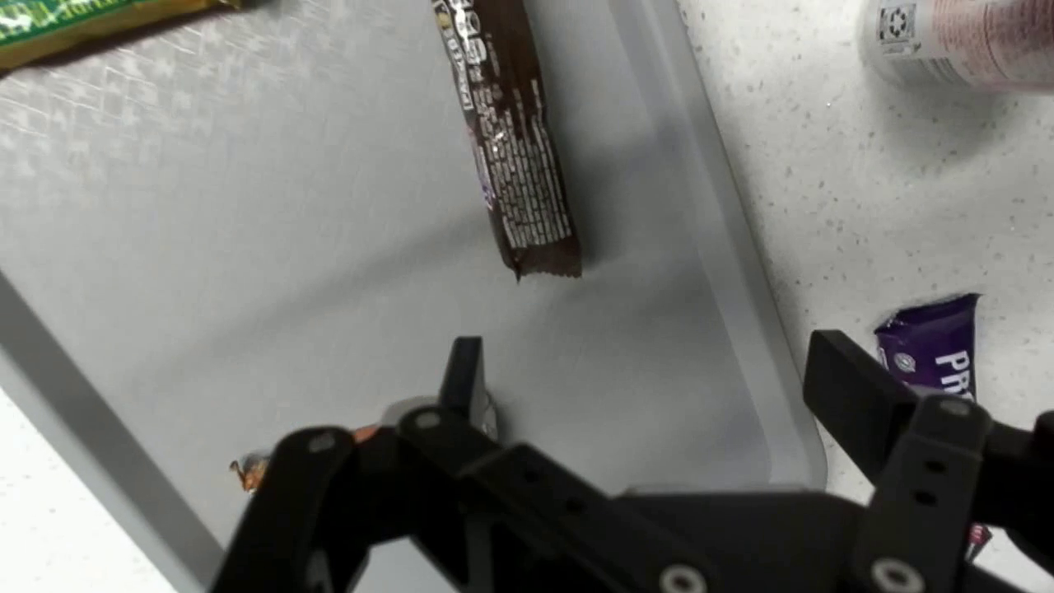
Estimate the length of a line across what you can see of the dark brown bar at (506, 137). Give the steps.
Real size ≈ 2.9 cm
Endpoints: (471, 147), (548, 127)
Apparent size = √((548 − 471)² + (147 − 127)²) = 80 px
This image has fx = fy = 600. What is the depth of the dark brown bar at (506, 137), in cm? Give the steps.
Distance from the camera = focal length × real size / apparent size = 600 × 2.9 / 80 = 21.8 cm
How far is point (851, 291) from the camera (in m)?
0.278
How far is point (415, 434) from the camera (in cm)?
10.8
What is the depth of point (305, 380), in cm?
27.0
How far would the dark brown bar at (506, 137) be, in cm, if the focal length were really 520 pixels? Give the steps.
Distance from the camera = focal length × real size / apparent size = 520 × 2.9 / 80 = 18.9 cm
